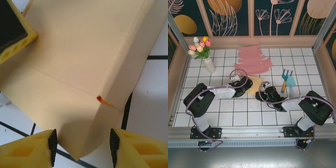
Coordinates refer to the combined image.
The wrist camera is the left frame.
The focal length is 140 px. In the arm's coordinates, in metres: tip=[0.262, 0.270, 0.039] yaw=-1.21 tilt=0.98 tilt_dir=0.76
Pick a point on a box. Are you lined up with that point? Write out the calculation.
Box: pixel (84, 45)
Spot straight below the gripper: (83, 136)
Offset right in the picture: about 0.008 m
Offset up in the picture: about 0.064 m
Picture right, in the arm's axes = (cos(yaw), sin(yaw)) = (cos(-1.21), sin(-1.21)) = (0.353, -0.936)
Picture up, in the arm's axes = (-sin(yaw), cos(yaw)) = (0.936, 0.353)
Move = offset right * picture right + offset up * picture up = 0.008 * (0.353, -0.936) + 0.064 * (0.936, 0.353) = (0.063, 0.015) m
Target = tip + move = (0.262, 0.270) + (0.063, 0.015) = (0.325, 0.285) m
Distance to move = sqrt(0.063^2 + 0.015^2) = 0.065 m
Lined up (within 0.02 m)? 0.065 >= 0.02, so no
